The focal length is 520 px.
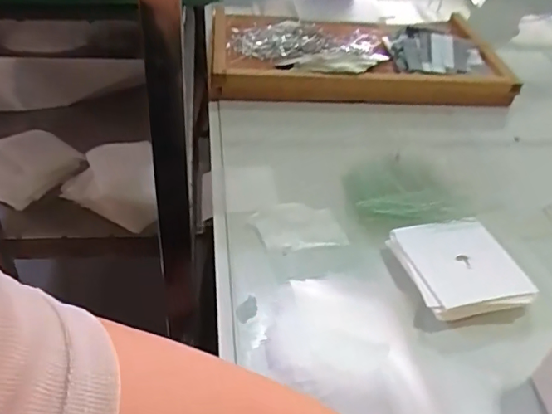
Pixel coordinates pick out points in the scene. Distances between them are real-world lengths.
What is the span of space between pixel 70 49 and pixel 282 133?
1.145ft

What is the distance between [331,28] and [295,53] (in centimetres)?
12.8

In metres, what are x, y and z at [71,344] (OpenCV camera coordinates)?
(-0.069, 0.047, 0.174)

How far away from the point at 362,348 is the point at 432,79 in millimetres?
518

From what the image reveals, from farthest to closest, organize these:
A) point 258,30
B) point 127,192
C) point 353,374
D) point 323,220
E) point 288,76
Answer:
1. point 258,30
2. point 288,76
3. point 127,192
4. point 323,220
5. point 353,374

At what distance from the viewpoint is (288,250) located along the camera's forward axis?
544 mm

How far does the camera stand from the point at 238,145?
0.791 metres

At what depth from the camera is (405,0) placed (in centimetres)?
120.7

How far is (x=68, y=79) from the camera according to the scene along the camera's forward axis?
803 millimetres

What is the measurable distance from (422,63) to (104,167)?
0.502 metres

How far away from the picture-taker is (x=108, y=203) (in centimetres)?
66.6

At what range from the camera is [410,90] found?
80.1cm

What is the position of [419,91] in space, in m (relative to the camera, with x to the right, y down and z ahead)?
(0.217, -0.175, 0.802)

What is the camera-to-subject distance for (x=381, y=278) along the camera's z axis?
52.2 centimetres

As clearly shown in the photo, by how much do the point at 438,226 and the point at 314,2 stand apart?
73.3 cm

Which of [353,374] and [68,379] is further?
[353,374]

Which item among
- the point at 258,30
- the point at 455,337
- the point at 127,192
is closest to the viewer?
the point at 455,337

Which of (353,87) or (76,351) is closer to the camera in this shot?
(76,351)

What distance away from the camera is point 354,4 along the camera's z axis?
1138 mm

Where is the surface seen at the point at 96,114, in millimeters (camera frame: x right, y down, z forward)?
(-290, -149, 836)

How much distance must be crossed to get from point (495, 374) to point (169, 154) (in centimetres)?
55.2

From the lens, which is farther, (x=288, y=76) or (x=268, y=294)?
(x=288, y=76)

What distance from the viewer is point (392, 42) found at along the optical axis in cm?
85.6
